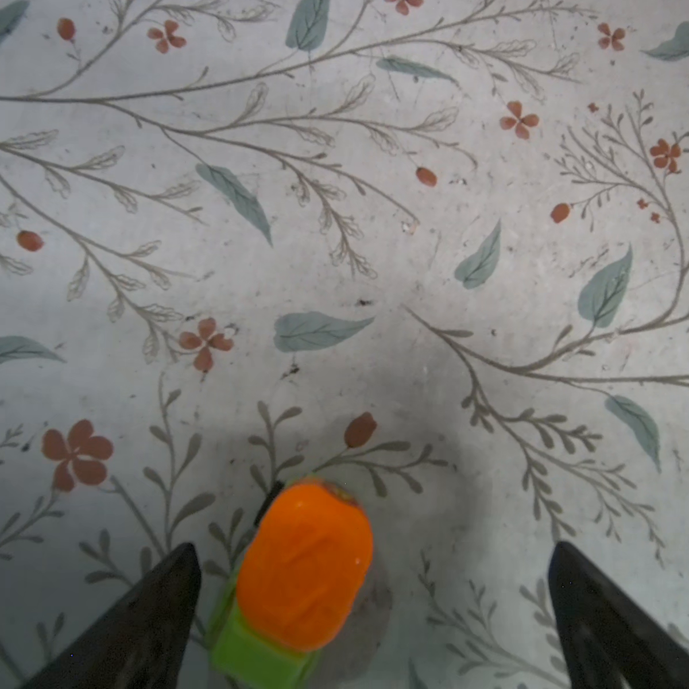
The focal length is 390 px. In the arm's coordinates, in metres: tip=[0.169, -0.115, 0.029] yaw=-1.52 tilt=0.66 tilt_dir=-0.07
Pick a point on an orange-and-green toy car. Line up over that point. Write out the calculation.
Orange-and-green toy car: at (282, 611)
Going straight down, the gripper lands at: (370, 568)
Error right in the picture ≈ -0.019 m
Error up in the picture ≈ -0.003 m
Picture right, in the arm's axes = (cos(yaw), sin(yaw)) = (cos(-1.52), sin(-1.52)) = (0.051, -0.999)
Picture up, in the arm's axes = (-sin(yaw), cos(yaw)) = (0.999, 0.051)
Move = error right × picture right + error up × picture up = -0.019 × (0.051, -0.999) + (-0.003) × (0.999, 0.051) = (-0.004, 0.019) m
Target = tip + move = (0.169, -0.115) + (-0.004, 0.019) = (0.165, -0.096) m
Length of the move = √((-0.004)² + 0.019²) = 0.019 m
Lined up to begin with (within 0.02 m)? 0.019 < 0.02, so yes
